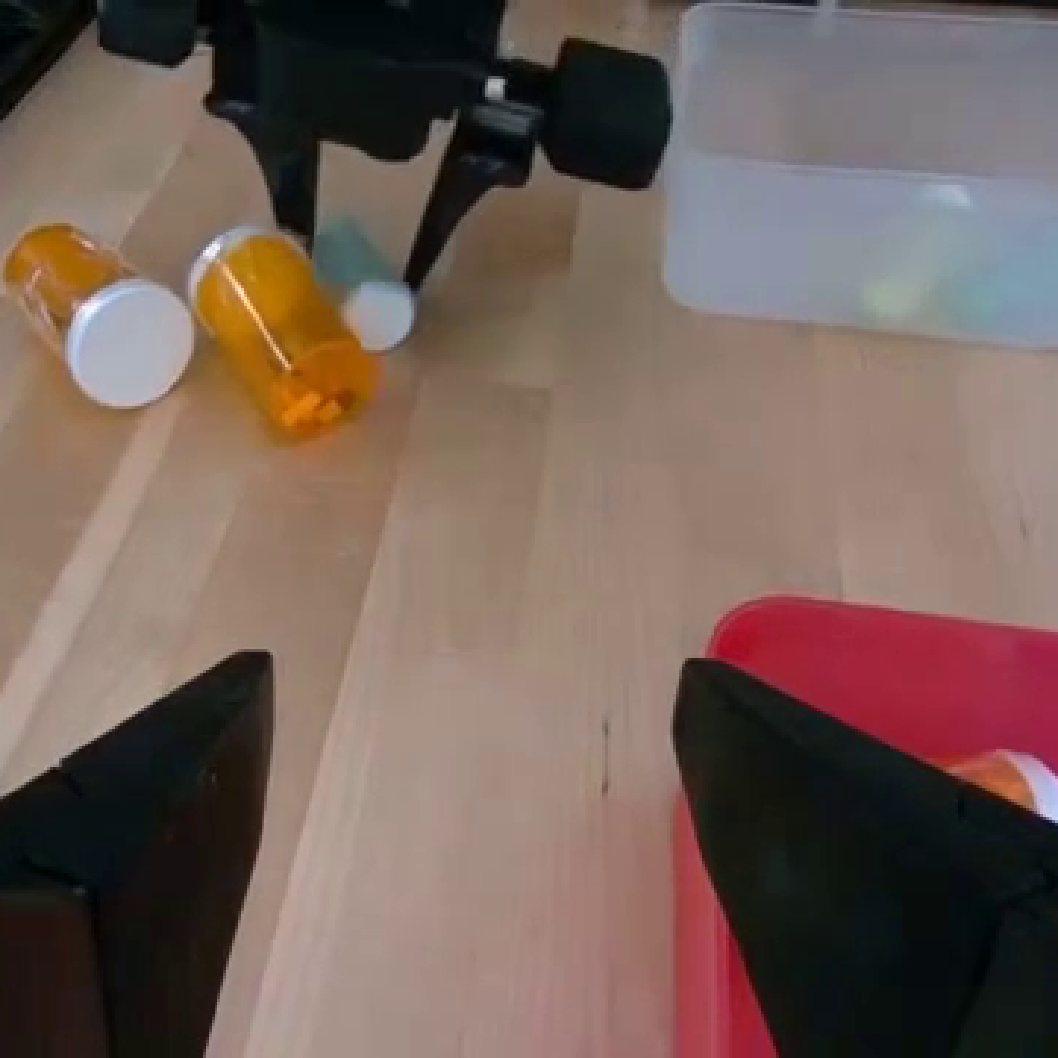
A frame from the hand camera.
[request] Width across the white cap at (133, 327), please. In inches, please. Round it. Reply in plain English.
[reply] Around 2 inches across.
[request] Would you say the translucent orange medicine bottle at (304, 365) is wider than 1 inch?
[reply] Yes.
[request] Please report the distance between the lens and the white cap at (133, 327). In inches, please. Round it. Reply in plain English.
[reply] Depth: 13 inches.
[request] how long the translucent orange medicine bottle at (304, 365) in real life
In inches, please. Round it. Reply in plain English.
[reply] close to 3 inches
